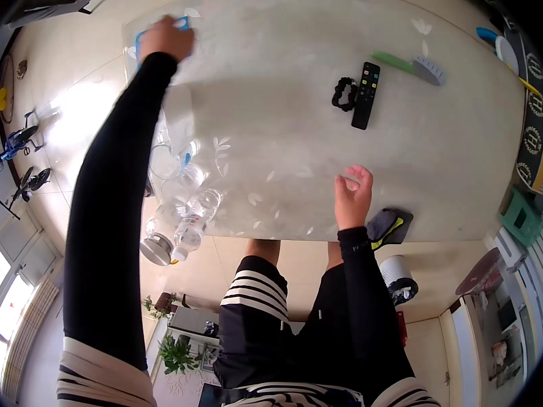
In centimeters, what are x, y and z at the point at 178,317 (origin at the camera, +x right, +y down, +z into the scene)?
(-81.8, 101.0, 151.6)

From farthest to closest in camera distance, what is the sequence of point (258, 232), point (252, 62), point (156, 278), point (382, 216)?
point (156, 278) → point (258, 232) → point (382, 216) → point (252, 62)

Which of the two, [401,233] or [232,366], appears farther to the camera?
[401,233]

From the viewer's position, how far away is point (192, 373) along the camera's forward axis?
1283mm

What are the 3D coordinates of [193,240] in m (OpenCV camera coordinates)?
(-0.179, 0.086, 0.455)

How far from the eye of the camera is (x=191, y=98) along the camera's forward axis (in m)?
0.41

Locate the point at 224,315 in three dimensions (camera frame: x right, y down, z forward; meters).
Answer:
(-0.126, 0.307, 0.504)

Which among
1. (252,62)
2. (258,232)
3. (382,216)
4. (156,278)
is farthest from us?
(156,278)

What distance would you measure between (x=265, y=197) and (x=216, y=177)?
0.14m

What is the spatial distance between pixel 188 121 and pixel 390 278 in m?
1.25

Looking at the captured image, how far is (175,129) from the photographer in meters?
0.36

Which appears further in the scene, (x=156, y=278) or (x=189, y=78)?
(x=156, y=278)

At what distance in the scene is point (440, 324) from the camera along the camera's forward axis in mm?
1496

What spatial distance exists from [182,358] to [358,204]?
174.0cm

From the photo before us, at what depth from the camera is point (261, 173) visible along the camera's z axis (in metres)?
0.52

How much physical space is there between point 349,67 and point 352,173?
23.3 centimetres

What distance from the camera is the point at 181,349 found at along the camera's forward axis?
1244 mm

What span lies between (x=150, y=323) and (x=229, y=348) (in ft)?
5.88

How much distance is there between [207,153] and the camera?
0.49 metres

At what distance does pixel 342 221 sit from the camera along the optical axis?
0.38 m

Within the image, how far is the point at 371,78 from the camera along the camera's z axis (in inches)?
13.40

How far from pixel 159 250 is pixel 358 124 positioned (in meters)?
0.53
